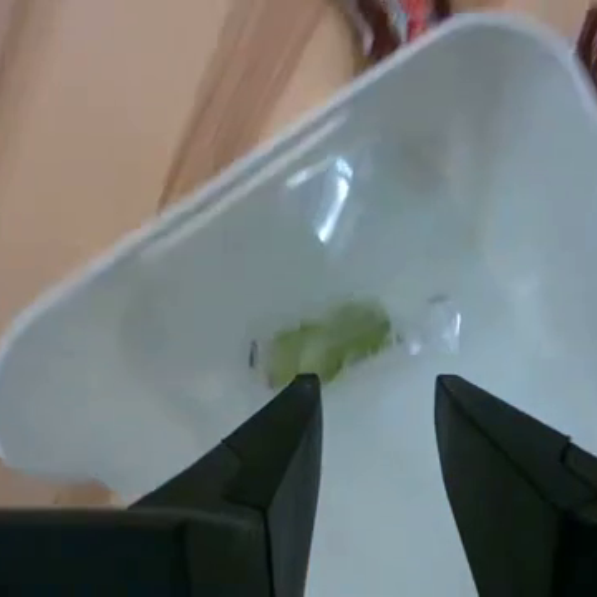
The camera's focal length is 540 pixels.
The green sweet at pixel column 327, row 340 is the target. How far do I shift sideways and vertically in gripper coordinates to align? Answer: Move the gripper 1 cm left and 2 cm down.
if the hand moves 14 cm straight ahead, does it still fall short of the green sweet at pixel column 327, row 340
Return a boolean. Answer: false
